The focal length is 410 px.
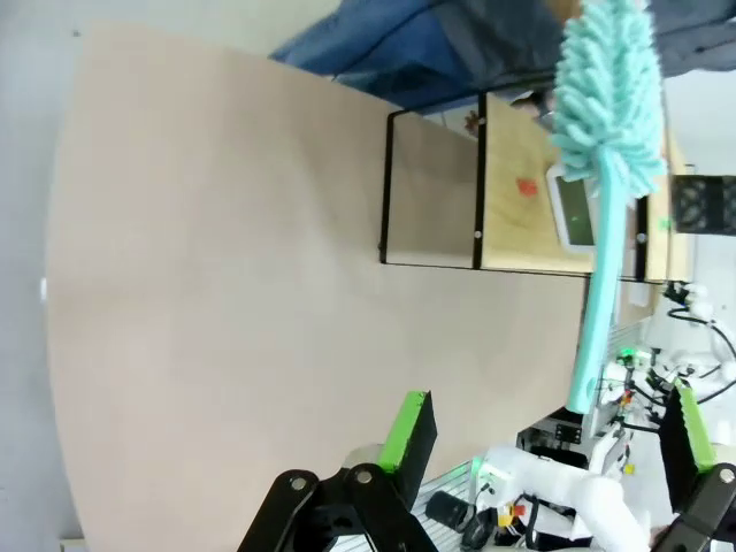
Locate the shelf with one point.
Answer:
(518, 196)

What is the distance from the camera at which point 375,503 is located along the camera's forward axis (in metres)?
0.088
